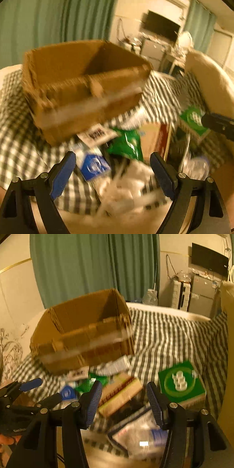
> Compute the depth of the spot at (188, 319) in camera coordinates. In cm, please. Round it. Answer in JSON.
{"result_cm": 42}
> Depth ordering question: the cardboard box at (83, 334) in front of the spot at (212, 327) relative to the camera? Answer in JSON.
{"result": true}
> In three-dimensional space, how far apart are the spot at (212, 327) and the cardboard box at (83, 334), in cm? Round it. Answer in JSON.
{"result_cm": 48}
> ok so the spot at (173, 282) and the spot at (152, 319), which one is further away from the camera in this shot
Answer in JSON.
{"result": "spot at (173, 282)"}
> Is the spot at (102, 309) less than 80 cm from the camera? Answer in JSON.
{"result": true}
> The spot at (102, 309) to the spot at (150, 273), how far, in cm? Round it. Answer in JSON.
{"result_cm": 184}
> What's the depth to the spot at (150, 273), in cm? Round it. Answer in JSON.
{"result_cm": 160}
